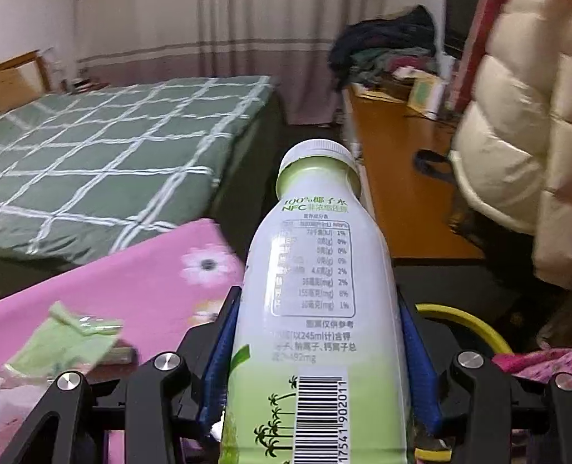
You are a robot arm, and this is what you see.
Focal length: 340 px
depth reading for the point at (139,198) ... 0.93 m
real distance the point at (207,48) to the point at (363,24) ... 1.39 m
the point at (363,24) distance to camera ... 2.07 m
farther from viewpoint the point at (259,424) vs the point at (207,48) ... The point at (207,48)
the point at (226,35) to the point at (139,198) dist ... 2.30 m
